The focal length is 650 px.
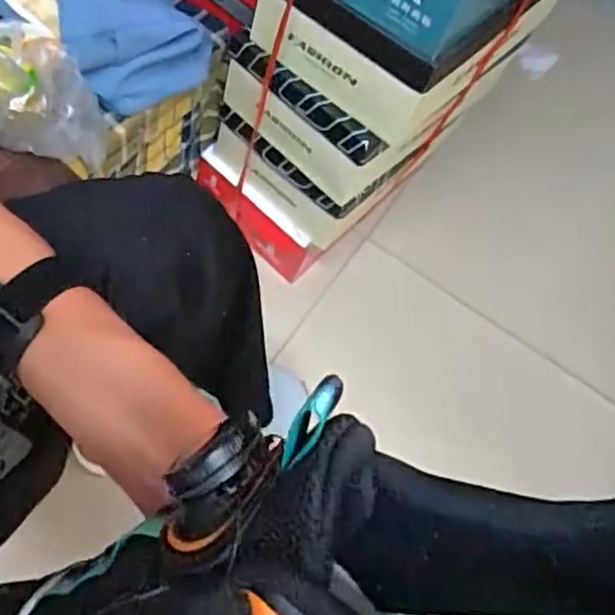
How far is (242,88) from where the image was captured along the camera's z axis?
77.5 centimetres

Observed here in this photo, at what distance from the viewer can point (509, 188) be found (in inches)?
52.56

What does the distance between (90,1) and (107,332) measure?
42.8 cm

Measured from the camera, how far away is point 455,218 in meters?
1.341

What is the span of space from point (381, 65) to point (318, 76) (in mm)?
82

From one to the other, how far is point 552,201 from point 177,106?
0.825 m

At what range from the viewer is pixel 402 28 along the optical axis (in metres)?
0.585

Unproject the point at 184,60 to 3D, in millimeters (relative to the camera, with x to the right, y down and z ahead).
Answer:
(-126, -260, 649)

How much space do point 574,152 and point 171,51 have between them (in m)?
0.918

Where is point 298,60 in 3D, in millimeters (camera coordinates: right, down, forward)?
(-7, -266, 687)

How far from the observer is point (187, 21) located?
2.019 ft

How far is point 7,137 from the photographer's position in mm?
541

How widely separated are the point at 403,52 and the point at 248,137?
0.923 ft

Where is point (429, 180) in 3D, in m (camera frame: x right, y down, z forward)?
(0.227, -0.257, 1.342)

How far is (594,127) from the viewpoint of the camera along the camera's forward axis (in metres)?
1.309

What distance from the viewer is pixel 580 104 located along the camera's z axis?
1.319m

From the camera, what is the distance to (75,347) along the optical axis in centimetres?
28.4
